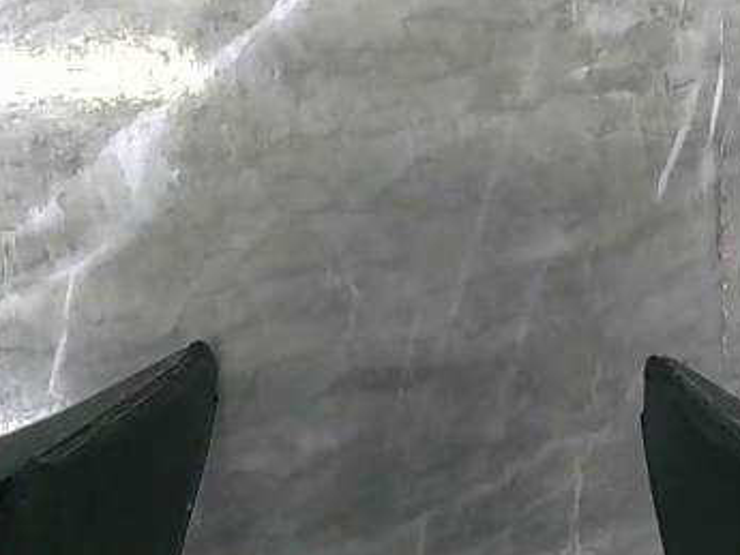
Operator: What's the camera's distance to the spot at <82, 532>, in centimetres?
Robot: That's 10.4 centimetres.
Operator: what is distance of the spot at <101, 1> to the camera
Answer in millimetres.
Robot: Close to 148 millimetres.
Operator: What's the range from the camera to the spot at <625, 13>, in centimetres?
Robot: Approximately 15.9 centimetres.
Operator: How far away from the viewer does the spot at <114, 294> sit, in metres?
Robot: I'd estimate 0.154 metres.
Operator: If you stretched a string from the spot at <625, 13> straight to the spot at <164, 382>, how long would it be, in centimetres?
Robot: The distance is about 10.9 centimetres.
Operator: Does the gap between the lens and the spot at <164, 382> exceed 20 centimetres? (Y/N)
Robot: N
